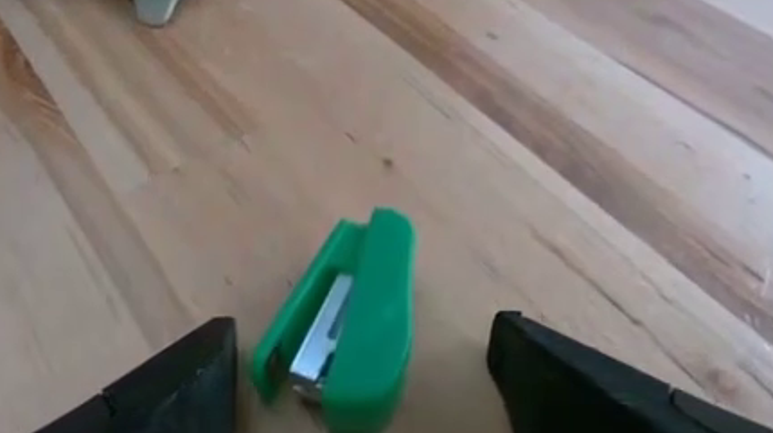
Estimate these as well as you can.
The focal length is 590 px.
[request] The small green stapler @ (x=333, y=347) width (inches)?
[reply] ~0.8 in
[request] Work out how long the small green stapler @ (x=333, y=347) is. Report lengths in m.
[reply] ~0.034 m
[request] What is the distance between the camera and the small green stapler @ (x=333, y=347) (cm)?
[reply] ~8.9 cm
